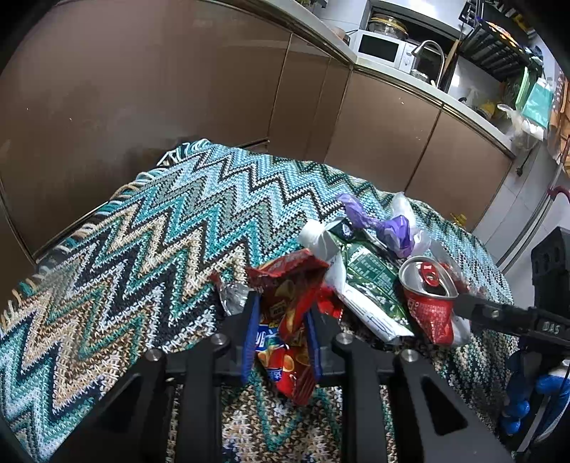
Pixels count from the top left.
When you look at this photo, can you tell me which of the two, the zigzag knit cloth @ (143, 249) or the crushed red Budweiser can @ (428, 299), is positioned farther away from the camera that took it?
The zigzag knit cloth.
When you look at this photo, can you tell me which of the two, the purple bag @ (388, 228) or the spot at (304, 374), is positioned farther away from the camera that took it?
The purple bag @ (388, 228).
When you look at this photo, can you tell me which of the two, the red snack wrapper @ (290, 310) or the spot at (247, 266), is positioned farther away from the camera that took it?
The spot at (247, 266).
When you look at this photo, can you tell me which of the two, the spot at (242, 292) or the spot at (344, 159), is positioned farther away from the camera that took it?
The spot at (344, 159).
